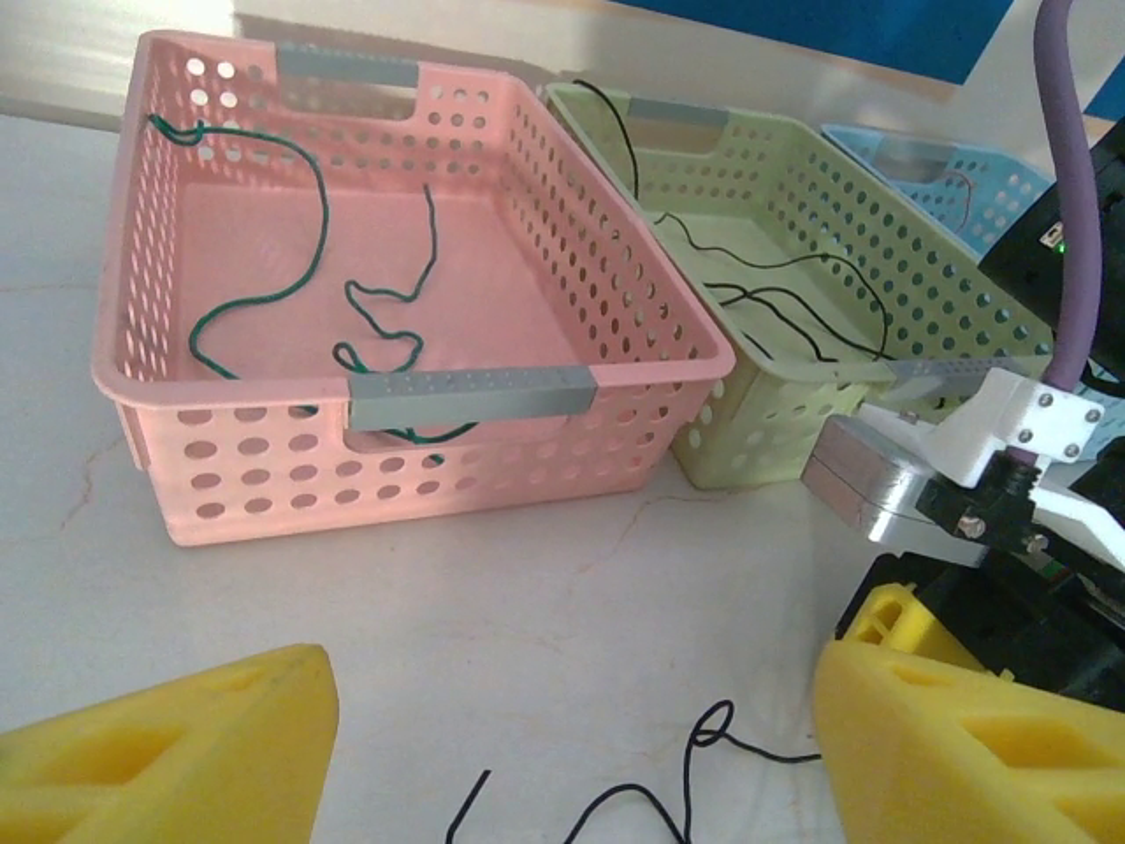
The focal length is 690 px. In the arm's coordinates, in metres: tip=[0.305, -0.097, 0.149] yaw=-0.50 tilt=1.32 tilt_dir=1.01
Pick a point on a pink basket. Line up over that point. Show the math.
Pink basket: at (552, 282)
Going straight down, the gripper lands: below the image
Error right in the image ≈ 0.017 m
Error up in the image ≈ 0.304 m
Image right, in the arm's axes = (cos(yaw), sin(yaw)) = (cos(-0.50), sin(-0.50)) = (0.878, -0.479)
Image up, in the arm's axes = (-sin(yaw), cos(yaw)) = (0.479, 0.878)
Move = error right × image right + error up × image up = 0.017 × (0.878, -0.479) + 0.304 × (0.479, 0.878) = (0.161, 0.259) m
New position = tip + move = (0.305, -0.097) + (0.161, 0.259) = (0.466, 0.162) m
Length of the move = √(0.161² + 0.259²) = 0.305 m
Lined up to begin with (within 0.02 m)? 0.305 ≥ 0.02, so no
